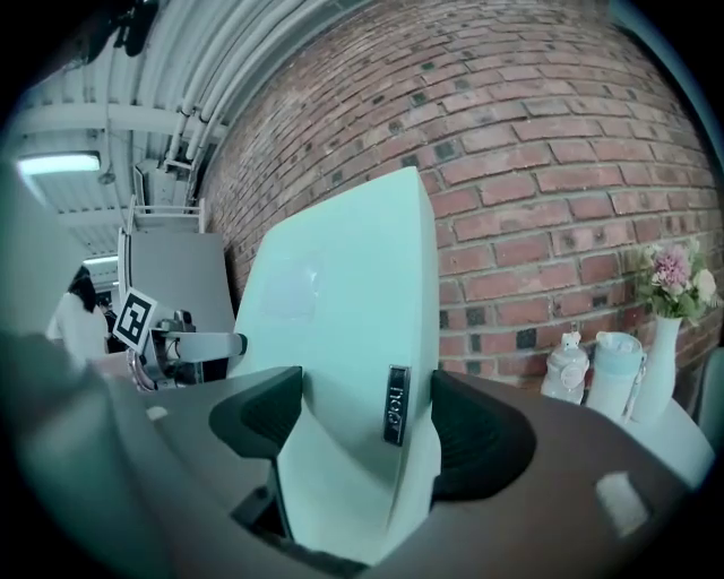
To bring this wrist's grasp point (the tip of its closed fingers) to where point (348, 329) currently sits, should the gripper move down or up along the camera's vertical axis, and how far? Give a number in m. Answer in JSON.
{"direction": "up", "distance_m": 0.030}

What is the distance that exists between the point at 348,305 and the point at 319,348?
31 mm

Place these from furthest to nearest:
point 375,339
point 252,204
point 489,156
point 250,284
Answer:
point 252,204 → point 489,156 → point 250,284 → point 375,339

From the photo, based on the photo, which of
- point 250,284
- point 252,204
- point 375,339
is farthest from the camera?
point 252,204

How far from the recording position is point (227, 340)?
0.474ft

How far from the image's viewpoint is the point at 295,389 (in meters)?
0.076

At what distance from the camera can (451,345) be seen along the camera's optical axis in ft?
1.093

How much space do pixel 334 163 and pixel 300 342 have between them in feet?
1.652

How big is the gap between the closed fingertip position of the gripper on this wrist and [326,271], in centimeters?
6.5

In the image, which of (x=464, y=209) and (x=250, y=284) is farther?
(x=464, y=209)

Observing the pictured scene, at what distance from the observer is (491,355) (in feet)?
0.954

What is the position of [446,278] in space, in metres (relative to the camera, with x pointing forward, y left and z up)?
(0.326, -0.164, 0.015)

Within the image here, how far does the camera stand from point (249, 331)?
134 mm

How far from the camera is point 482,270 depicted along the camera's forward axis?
0.288 m

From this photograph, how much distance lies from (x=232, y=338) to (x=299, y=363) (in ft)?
0.355

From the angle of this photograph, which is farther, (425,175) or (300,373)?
(425,175)

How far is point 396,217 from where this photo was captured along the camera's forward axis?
0.099m

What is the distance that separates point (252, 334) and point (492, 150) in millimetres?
476

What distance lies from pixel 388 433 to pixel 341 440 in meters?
0.030

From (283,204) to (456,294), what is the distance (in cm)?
62.2

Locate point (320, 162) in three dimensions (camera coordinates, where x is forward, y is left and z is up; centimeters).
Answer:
(44.5, 13.6, 37.8)

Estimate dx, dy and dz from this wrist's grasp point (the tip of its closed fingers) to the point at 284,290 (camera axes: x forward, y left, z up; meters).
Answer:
(0.013, 0.053, 0.050)

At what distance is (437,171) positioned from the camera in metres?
0.300

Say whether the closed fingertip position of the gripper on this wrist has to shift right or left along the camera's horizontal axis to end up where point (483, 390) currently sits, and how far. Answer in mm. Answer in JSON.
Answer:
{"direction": "right", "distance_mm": 52}

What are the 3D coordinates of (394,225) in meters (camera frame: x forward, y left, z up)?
(0.098, -0.017, 0.036)

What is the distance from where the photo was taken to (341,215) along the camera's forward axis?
11.7cm
